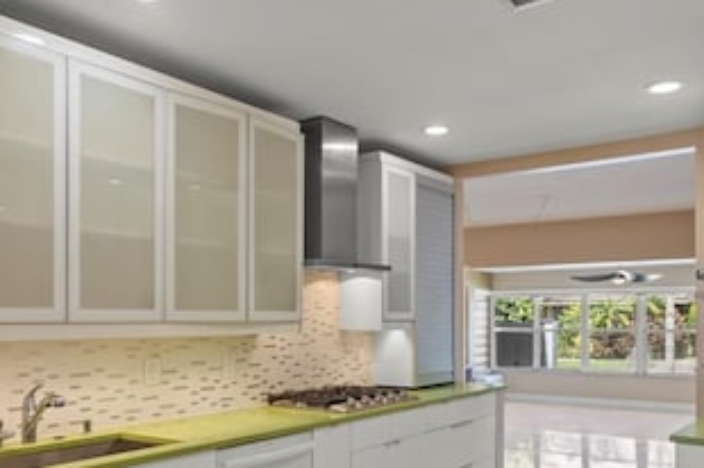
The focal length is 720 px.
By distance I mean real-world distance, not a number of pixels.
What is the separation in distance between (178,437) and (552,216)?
7449 millimetres

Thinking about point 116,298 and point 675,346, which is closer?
point 116,298

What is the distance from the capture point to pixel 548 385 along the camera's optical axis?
35.6ft

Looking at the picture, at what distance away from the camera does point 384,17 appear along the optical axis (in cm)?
281

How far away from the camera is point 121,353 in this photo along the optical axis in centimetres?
325

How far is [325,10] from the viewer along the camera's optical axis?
2.76 m

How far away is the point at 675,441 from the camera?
112 inches

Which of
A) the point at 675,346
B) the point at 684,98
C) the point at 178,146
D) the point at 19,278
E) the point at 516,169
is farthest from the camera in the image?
the point at 675,346

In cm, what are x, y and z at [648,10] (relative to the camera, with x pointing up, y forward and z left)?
(82, 273, -110)

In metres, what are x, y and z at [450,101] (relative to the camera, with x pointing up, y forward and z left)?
(0.69, 3.85, -0.52)

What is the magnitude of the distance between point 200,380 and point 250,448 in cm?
72

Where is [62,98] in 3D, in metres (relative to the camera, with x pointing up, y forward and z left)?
(0.50, 2.76, 1.08)

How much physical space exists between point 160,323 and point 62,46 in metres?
1.14

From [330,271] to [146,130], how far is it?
159 centimetres

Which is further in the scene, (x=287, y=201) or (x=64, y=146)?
(x=287, y=201)

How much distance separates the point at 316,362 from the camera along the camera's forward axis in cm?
445

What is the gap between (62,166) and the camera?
108 inches

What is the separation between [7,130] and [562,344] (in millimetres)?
9761

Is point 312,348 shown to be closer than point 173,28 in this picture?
No

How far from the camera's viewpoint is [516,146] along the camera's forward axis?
15.8 ft

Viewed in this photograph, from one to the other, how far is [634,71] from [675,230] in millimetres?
6181

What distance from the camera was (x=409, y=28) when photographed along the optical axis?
2.91 m

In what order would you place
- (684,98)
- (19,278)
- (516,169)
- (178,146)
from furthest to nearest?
(516,169)
(684,98)
(178,146)
(19,278)
